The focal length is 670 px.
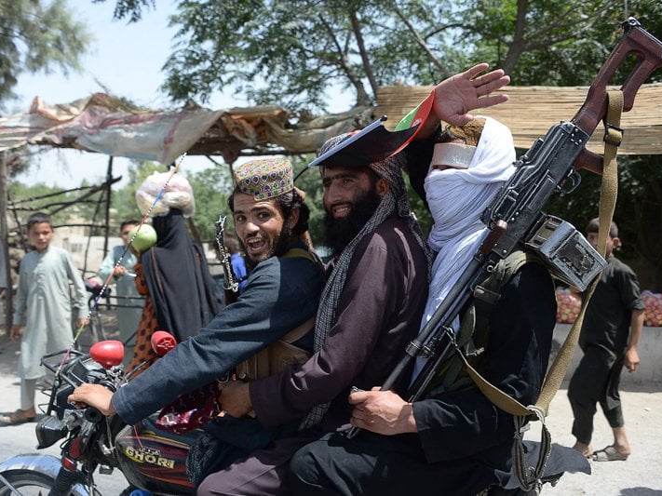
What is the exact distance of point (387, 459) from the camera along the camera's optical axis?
2.01 meters

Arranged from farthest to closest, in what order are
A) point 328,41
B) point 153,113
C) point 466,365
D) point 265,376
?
point 328,41, point 153,113, point 265,376, point 466,365

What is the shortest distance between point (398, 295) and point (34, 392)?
202 inches

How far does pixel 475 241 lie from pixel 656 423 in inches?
188

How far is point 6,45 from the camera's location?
12.8 metres

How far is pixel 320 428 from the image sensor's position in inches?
85.7

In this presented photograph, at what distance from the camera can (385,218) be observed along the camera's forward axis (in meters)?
2.17

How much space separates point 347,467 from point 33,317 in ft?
16.3

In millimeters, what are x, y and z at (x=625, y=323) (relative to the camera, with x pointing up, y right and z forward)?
(-558, 2177, 4999)

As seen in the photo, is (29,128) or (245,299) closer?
(245,299)

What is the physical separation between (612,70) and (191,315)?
2.96 meters

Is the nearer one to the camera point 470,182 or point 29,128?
point 470,182

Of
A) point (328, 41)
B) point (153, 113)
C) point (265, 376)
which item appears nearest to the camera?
point (265, 376)

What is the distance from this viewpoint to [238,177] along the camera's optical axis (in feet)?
7.56

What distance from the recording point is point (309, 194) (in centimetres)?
1898

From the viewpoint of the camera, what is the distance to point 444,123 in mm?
2197

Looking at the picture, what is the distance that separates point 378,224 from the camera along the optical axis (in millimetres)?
2145

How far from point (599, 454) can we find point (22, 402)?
15.8 ft

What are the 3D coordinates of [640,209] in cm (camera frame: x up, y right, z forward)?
(57, 465, 1016)

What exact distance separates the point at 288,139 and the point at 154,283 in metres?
3.67

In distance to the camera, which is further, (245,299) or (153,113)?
(153,113)

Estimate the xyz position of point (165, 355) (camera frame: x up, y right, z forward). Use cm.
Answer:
(-35, -53, 216)

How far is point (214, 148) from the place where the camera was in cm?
863
